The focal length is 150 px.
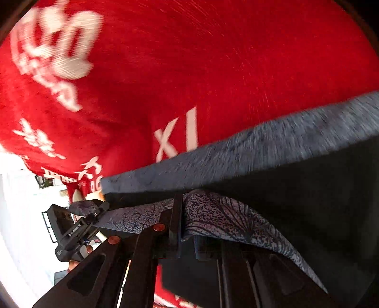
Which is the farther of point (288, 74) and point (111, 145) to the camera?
point (111, 145)

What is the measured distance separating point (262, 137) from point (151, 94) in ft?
0.50

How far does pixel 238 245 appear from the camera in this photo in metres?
0.07

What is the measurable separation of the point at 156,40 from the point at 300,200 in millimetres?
181

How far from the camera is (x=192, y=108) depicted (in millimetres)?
174

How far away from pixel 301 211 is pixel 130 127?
29.2cm

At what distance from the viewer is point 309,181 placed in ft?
0.27

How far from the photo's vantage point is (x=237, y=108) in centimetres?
13.2

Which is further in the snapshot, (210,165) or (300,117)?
(210,165)

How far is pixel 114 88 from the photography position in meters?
0.16

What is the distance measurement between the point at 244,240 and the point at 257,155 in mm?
71

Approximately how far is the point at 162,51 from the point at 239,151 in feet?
0.40

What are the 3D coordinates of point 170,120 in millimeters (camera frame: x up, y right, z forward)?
(49, -28, 209)

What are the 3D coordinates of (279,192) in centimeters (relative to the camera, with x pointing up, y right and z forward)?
(-3.0, 7.2, 9.9)

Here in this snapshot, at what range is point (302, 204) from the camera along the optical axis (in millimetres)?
84

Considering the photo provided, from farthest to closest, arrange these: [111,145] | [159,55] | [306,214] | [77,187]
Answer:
1. [77,187]
2. [111,145]
3. [159,55]
4. [306,214]

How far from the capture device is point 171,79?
0.527 ft

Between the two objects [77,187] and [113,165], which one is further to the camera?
[77,187]

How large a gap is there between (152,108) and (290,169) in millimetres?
199

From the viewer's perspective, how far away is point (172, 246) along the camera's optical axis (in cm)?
7.1

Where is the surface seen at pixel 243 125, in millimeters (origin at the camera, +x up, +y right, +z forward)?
(27, 51, 129)

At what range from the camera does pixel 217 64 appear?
5.25 inches

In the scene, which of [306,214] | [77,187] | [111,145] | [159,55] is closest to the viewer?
[306,214]
